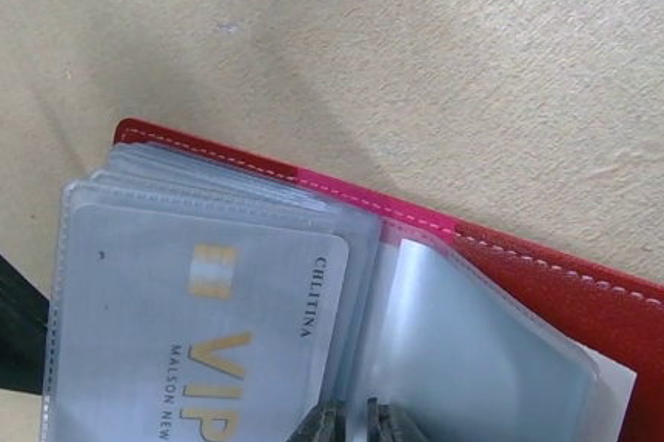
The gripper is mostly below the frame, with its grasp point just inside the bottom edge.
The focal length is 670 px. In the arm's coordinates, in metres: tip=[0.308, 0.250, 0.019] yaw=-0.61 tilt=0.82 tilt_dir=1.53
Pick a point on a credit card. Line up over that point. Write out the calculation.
Credit card: at (194, 356)
Where the gripper would land: (365, 429)
Offset right in the picture ≈ -0.023 m
Offset up in the picture ≈ 0.019 m
Picture right, in the arm's axes = (cos(yaw), sin(yaw)) = (cos(-0.61), sin(-0.61)) = (0.820, -0.573)
Picture up, in the arm's axes = (-sin(yaw), cos(yaw)) = (0.573, 0.820)
Move = offset right × picture right + offset up × picture up = -0.023 × (0.820, -0.573) + 0.019 × (0.573, 0.820) = (-0.008, 0.029) m
New position = tip + move = (0.308, 0.250) + (-0.008, 0.029) = (0.300, 0.279) m
Distance to move = √((-0.008)² + 0.029²) = 0.030 m
Lined up before the move (within 0.02 m)? 0.030 ≥ 0.02, so no
